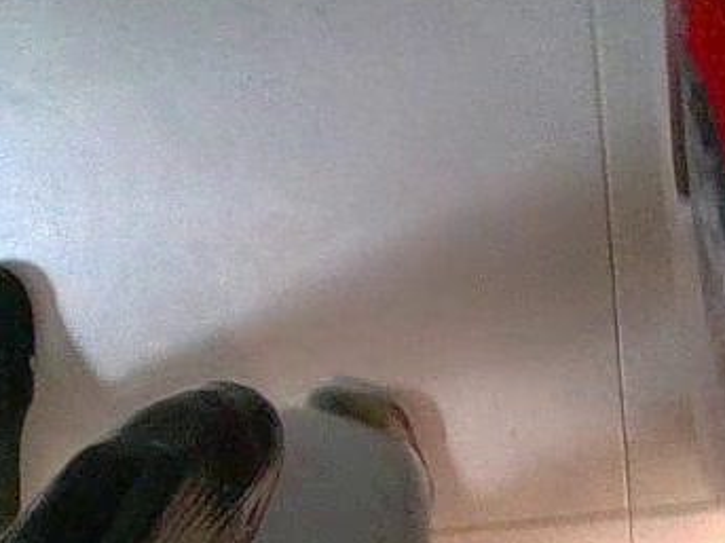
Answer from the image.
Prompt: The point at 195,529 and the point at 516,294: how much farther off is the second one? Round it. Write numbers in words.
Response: fifty-two centimetres

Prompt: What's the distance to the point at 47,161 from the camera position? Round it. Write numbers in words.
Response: sixty-three centimetres

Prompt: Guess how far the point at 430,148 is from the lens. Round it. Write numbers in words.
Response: sixty centimetres

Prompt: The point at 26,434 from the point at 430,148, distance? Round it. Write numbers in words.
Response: thirty-six centimetres

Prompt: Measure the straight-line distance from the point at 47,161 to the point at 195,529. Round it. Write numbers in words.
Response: fifty-nine centimetres

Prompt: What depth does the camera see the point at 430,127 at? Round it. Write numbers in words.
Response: sixty centimetres

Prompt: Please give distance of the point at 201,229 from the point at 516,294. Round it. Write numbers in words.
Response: twenty-three centimetres

